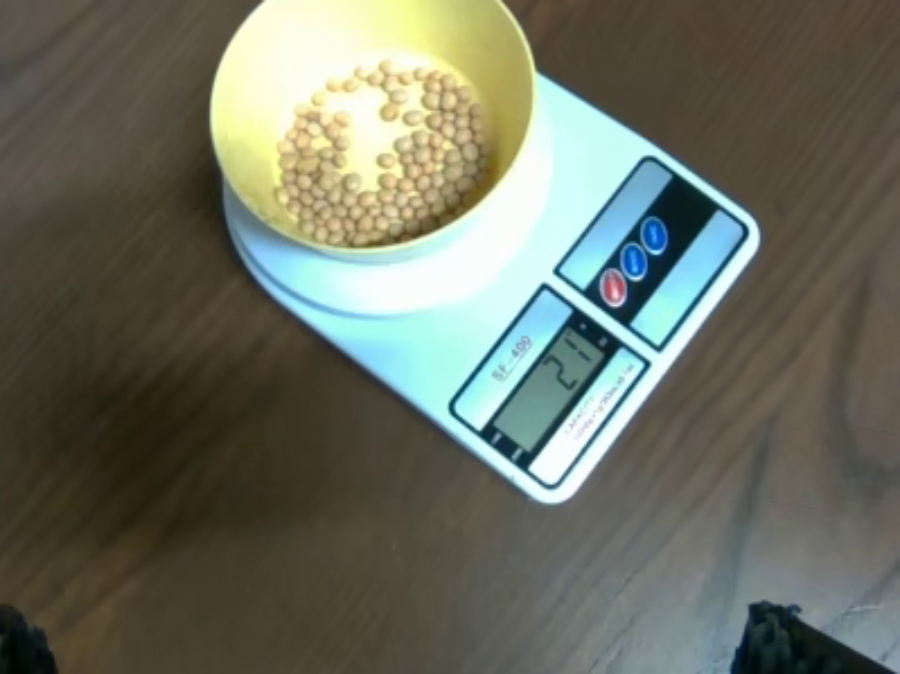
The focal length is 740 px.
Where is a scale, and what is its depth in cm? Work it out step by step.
Pixel: (522, 330)
Edge pixels: (375, 373), (581, 102)
Apparent span = √((581 − 375)² + (373 − 102)²) = 340 px
True span ≈ 14.9 cm
Distance from the camera = focal length × true span ÷ apparent span = 740 × 14.9 ÷ 340 = 32.4 cm
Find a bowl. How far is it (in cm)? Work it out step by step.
Pixel: (312, 34)
Edge pixels: (213, 128), (528, 128)
Apparent span = 528 − 213 = 315 px
True span ≈ 11.7 cm
Distance from the camera = focal length × true span ÷ apparent span = 740 × 11.7 ÷ 315 = 27.5 cm
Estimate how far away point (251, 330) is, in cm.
33.8
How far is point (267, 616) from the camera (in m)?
0.310
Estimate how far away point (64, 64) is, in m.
0.382
